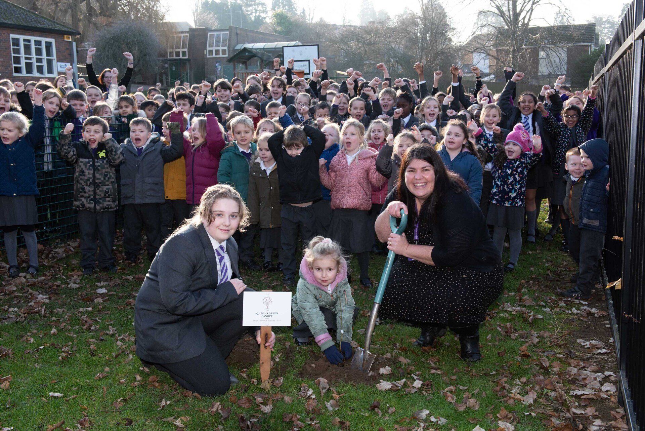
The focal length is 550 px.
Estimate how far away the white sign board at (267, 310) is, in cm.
415.2
